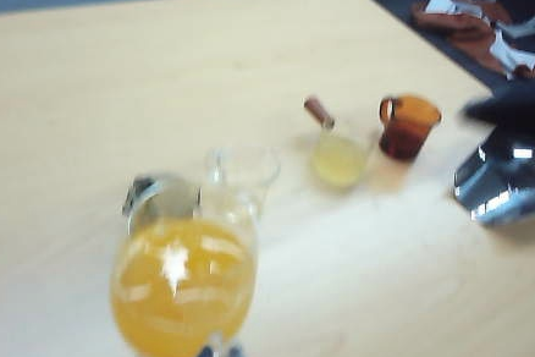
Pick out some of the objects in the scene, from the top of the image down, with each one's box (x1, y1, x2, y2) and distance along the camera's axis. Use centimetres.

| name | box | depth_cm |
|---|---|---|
| amber glass mug | [379, 94, 442, 160] | 62.6 |
| clear glass cup | [310, 119, 374, 190] | 58.6 |
| clear glass cup | [206, 144, 281, 218] | 59.7 |

